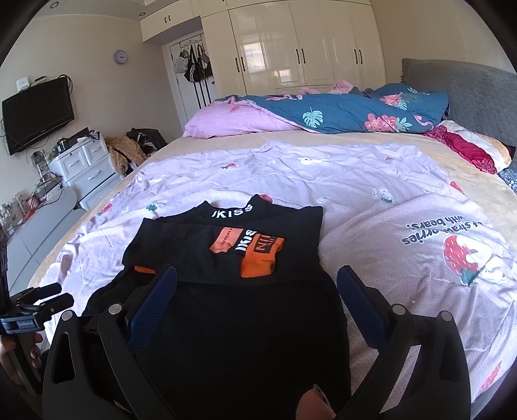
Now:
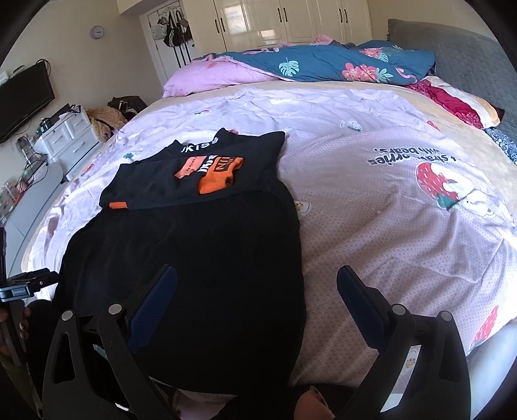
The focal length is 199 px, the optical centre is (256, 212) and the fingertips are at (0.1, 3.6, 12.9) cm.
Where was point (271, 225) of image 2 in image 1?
[320, 321]
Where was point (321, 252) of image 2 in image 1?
[366, 348]
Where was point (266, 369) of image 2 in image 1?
out of view
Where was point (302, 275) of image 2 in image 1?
[349, 369]
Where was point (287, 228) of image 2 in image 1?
[336, 326]
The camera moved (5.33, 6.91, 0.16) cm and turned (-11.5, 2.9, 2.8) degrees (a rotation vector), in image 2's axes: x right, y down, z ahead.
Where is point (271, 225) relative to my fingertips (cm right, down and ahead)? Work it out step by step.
Same point in image 1: (320, 321)
Lens distortion: too large to triangulate
Estimated depth ≈ 22.2 cm
Right of the camera = (x − centre x) × depth / focal length = (271 − 256) × 22.2 / 199 = 1.7 cm
Down from the camera = (y − centre y) × depth / focal length = (225 − 212) × 22.2 / 199 = 1.5 cm
From the fingertips = (right, down, depth) − fingertips = (1.7, 1.5, 22.2) − (0.1, 3.6, 12.9) = (1.6, -2.1, 9.3) cm
Between the fingers? no
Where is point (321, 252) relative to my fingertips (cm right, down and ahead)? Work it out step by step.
Same point in image 1: (366, 348)
Lens distortion: too large to triangulate
Estimated depth ≈ 18.6 cm
Right of the camera ≈ 6.4 cm
Down from the camera ≈ 4.0 cm
From the fingertips = (right, down, depth) − fingertips = (6.4, 4.0, 18.6) − (0.1, 3.6, 12.9) = (6.3, 0.4, 5.7) cm
Between the fingers? no
